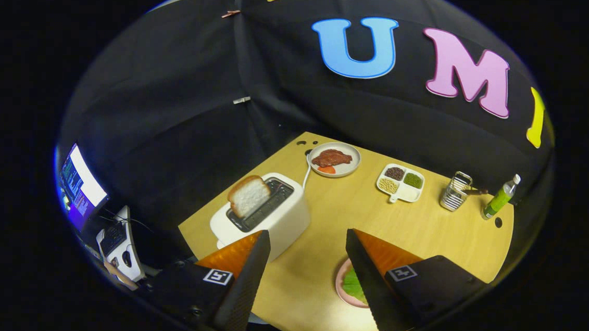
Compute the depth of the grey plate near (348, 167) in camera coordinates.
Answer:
59.3 centimetres
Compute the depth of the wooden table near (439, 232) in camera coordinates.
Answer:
30.8 centimetres
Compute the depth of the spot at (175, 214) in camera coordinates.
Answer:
75.7 centimetres
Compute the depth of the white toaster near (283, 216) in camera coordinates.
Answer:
30.5 centimetres
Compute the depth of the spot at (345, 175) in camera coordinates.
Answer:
56.3 centimetres
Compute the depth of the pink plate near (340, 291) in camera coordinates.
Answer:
25.4 centimetres
